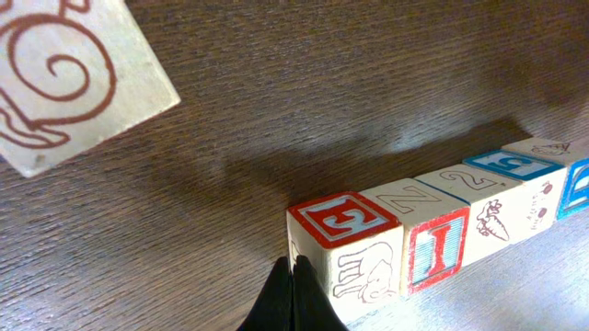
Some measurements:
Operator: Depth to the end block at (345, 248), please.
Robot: 88 mm
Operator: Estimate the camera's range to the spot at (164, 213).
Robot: 93 mm
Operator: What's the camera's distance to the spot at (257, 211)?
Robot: 107 mm
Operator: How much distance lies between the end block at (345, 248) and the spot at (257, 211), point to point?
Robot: 35 mm
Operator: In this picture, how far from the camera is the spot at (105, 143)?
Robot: 81 mm
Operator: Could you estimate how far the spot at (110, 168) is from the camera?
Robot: 84 mm
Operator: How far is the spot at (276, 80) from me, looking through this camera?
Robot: 96 mm
